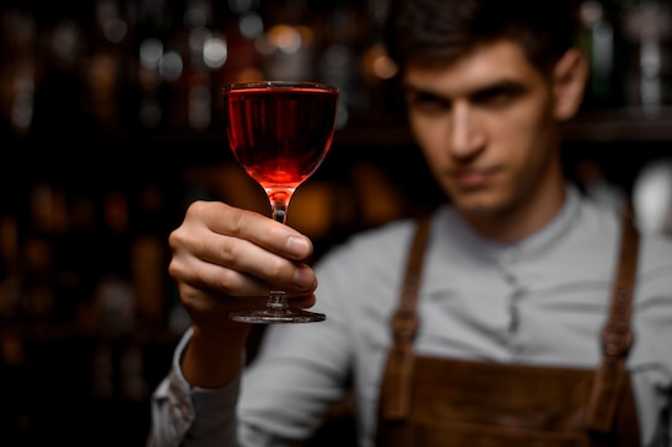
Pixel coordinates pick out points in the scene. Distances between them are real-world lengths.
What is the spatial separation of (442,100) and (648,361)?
53 cm

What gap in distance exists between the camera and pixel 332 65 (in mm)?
2060

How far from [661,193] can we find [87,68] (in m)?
1.51

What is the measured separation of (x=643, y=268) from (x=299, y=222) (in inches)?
43.6

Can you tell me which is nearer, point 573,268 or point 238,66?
point 573,268

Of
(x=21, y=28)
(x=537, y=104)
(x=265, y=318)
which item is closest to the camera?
(x=265, y=318)

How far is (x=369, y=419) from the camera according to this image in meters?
1.53

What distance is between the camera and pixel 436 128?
1395mm

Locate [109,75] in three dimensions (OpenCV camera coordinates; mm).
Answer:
(-598, -392, 2245)

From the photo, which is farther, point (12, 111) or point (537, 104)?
point (12, 111)

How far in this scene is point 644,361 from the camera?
53.0 inches

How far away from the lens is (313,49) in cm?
213

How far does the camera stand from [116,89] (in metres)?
2.25

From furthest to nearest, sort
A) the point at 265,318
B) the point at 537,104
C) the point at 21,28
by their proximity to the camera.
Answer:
the point at 21,28 > the point at 537,104 > the point at 265,318

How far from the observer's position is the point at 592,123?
1.71 metres

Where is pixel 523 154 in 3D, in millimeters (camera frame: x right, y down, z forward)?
(302, -111, 1368)

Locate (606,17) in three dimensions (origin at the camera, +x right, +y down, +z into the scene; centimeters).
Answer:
(61, -47, 193)

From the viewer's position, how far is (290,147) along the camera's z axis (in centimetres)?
81

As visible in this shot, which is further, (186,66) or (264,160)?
(186,66)

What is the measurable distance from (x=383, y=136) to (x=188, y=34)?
72 centimetres

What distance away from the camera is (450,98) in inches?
53.8

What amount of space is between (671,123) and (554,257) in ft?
1.37

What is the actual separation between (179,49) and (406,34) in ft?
3.44
